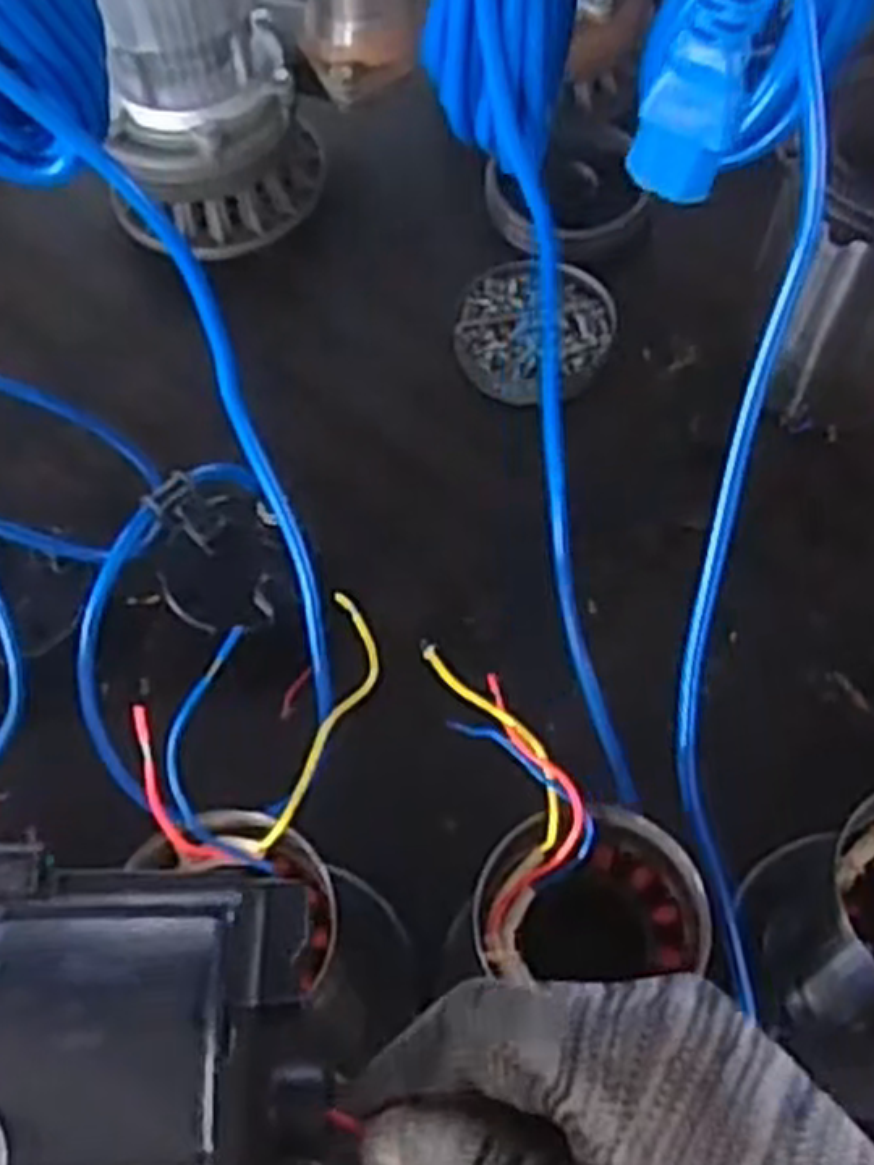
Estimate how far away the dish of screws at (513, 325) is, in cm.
82.8
